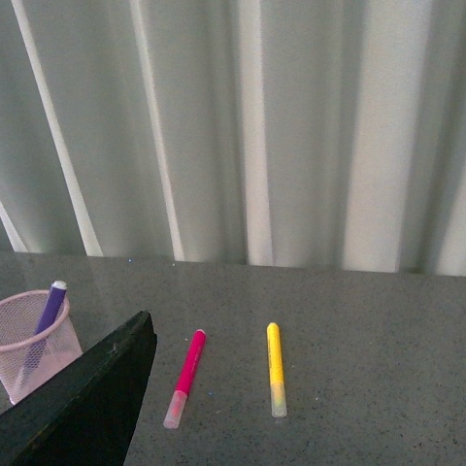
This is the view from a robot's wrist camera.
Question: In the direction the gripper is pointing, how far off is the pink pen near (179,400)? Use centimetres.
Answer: 19.2 centimetres

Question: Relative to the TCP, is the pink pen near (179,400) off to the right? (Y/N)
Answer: N

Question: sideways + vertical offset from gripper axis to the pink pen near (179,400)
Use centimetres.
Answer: left by 11.1 centimetres, down by 28.6 centimetres

